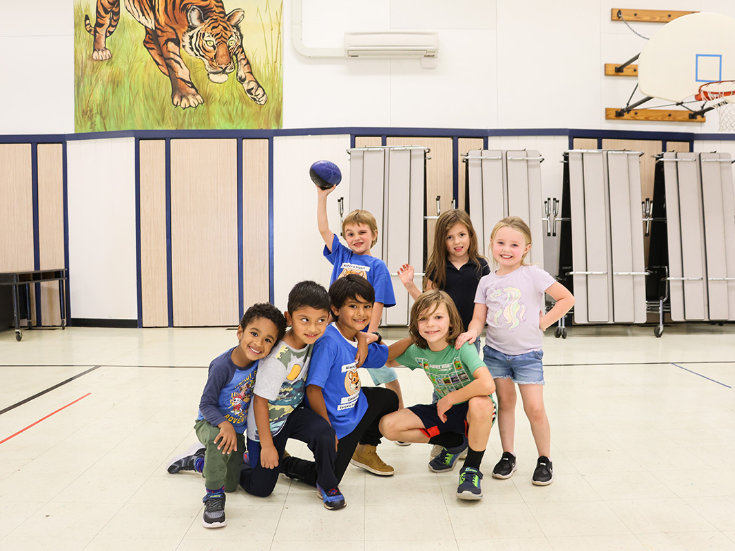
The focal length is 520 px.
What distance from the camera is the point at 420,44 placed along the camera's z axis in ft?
19.4

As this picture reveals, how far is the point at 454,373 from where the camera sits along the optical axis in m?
2.03

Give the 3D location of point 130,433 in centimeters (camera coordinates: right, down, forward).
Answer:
(-120, 80, 265)

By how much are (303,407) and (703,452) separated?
6.00 ft

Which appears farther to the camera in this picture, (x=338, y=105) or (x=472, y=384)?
(x=338, y=105)

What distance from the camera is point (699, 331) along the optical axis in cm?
591

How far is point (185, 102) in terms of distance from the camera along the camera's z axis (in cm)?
623

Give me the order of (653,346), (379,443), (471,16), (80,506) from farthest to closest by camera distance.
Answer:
(471,16), (653,346), (379,443), (80,506)

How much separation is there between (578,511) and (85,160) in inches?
255

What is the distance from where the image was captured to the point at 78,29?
622 centimetres

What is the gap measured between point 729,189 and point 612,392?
3.86 m

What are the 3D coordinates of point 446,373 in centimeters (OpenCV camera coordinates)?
(31, 39, 204)

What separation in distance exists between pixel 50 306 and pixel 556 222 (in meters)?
6.13

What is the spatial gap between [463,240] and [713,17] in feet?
14.5

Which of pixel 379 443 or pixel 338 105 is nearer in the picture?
pixel 379 443

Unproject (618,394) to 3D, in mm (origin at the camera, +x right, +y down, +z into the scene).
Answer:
(1601, 761, 3295)

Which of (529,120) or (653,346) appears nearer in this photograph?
(653,346)

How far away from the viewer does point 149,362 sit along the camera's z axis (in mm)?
4327

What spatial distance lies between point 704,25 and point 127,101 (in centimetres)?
618

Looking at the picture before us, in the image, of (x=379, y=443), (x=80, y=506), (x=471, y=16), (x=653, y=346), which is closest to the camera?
(x=80, y=506)

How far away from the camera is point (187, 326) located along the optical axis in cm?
634

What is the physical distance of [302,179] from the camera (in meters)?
6.18

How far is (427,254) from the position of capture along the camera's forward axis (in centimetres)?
590
